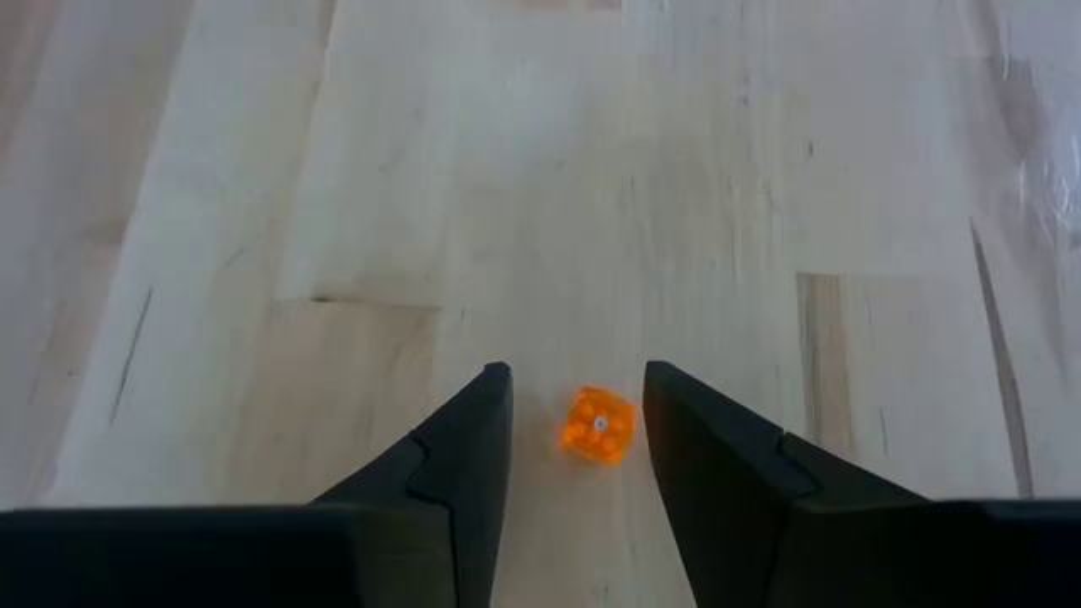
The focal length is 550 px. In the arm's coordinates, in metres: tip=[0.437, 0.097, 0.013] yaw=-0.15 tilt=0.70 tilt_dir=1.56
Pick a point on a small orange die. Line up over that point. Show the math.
Small orange die: pixel (597, 424)
Spot straight below the gripper: (592, 404)
Offset right in the picture: about 0.002 m
Offset up in the picture: about -0.004 m
Picture right, in the arm's axes = (cos(yaw), sin(yaw)) = (cos(-0.15), sin(-0.15)) = (0.989, -0.149)
Picture up, in the arm's axes = (-sin(yaw), cos(yaw)) = (0.149, 0.989)
Move = offset right * picture right + offset up * picture up = 0.002 * (0.989, -0.149) + (-0.004) * (0.149, 0.989) = (0.001, -0.004) m
New position = tip + move = (0.437, 0.097) + (0.001, -0.004) = (0.438, 0.093) m
Length of the move = sqrt(0.001^2 + (-0.004)^2) = 0.004 m
Lined up to begin with (within 0.02 m)? 0.004 < 0.02, so yes
